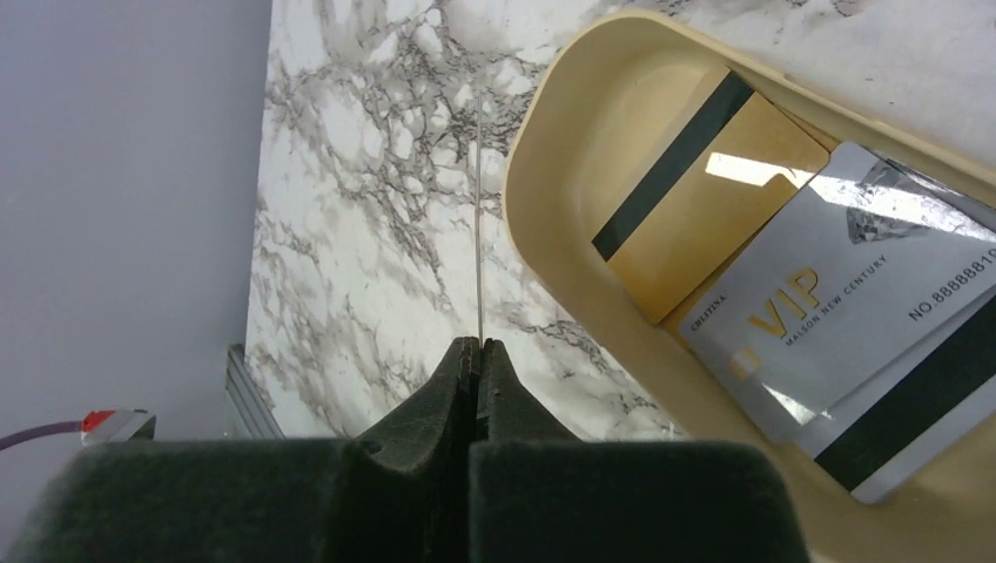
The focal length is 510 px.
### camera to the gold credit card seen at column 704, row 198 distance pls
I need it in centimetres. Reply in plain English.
About 18.6 cm from the camera.

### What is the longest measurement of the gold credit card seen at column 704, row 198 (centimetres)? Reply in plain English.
Roughly 8.4 cm at its longest.

